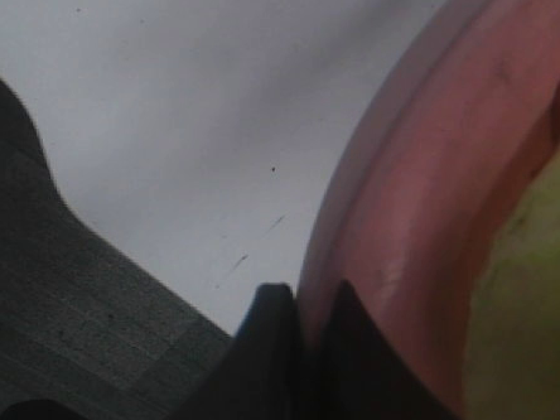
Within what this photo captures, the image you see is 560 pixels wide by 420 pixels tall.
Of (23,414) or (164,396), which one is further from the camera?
(164,396)

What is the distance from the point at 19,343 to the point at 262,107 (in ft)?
3.438

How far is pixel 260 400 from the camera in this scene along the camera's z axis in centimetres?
7.9

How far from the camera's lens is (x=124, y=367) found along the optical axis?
1236 millimetres

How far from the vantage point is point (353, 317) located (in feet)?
0.333

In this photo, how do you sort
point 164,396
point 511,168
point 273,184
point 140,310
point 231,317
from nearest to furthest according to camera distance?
point 511,168 < point 273,184 < point 231,317 < point 140,310 < point 164,396

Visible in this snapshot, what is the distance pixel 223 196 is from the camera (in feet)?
0.882

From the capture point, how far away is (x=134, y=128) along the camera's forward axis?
9.74 inches

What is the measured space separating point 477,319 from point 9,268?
42.50 inches

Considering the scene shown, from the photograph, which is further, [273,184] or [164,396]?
[164,396]

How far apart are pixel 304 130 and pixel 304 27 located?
4.3cm

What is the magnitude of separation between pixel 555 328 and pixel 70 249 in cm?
105.4

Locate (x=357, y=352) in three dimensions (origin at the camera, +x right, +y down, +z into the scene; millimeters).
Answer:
(11, 20, 91)

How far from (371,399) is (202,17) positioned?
0.189 meters

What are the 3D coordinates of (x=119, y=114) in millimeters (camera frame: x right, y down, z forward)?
(-62, -37, 244)

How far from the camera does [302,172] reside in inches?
10.79

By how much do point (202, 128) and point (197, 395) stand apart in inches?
7.22

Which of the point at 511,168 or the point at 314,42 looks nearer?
the point at 511,168

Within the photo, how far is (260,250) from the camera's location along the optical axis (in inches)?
11.17

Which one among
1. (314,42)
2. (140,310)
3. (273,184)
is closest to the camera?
(314,42)

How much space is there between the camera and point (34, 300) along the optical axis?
3.706ft

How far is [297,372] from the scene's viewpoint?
0.337ft

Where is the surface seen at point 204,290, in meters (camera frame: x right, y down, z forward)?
(-0.033, 0.036, 0.285)
